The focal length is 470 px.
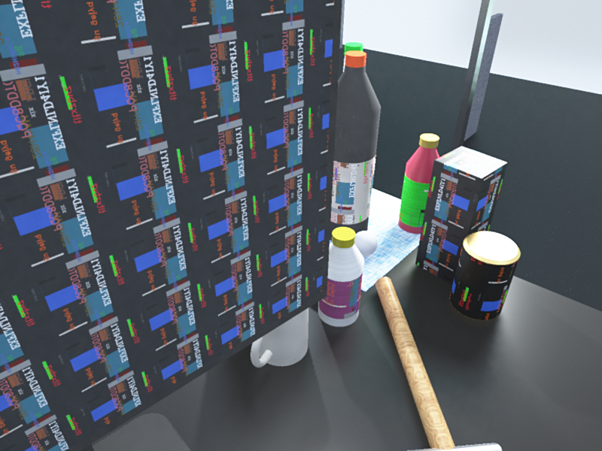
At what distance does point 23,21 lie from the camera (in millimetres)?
230

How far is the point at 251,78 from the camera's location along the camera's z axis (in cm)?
33.4

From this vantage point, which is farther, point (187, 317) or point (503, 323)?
point (503, 323)

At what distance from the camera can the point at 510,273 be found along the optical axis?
63.2cm

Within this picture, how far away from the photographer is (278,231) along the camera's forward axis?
424mm

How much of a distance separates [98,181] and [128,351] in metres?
0.15

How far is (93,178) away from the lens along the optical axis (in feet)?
0.94

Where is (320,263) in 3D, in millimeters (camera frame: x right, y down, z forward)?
(21, 39, 492)

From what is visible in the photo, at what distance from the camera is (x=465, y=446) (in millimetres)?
496

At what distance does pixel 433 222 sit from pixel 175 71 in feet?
1.70

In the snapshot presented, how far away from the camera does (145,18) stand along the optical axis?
0.27 metres

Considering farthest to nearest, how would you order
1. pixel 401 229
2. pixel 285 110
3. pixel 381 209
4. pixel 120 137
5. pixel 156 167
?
pixel 381 209 > pixel 401 229 > pixel 285 110 > pixel 156 167 > pixel 120 137

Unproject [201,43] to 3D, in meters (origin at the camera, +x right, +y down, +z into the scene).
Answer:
(-0.062, -0.114, 0.297)

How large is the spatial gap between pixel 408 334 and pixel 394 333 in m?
0.02

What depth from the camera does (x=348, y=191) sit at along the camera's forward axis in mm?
770

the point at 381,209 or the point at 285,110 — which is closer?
the point at 285,110

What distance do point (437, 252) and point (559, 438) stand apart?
296 millimetres
